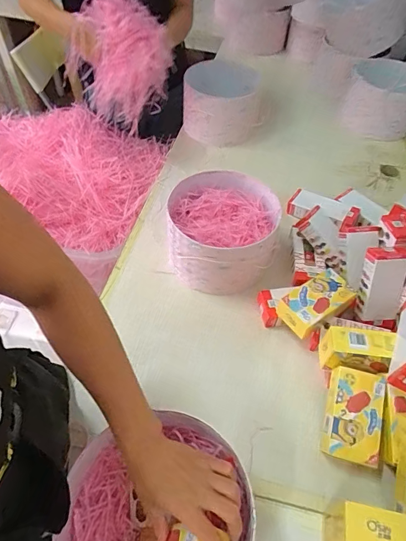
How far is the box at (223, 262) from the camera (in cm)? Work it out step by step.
Edge pixels: (223, 170), (223, 295)
Actual span ≈ 26.0 cm
Span in the image = 295 − 170 = 125 px
Focal length ≈ 380 px
Depth = focal length × actual span / span in the image = 380 × 26.0 / 125 = 79.0 cm
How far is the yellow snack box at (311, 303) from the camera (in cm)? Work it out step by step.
Edge pixels: (284, 324), (344, 279)
Actual span ≈ 13.7 cm
Span in the image = √((344 − 284)² + (324 − 279)²) = 75 px
Depth = focal length × actual span / span in the image = 380 × 13.7 / 75 = 69.4 cm
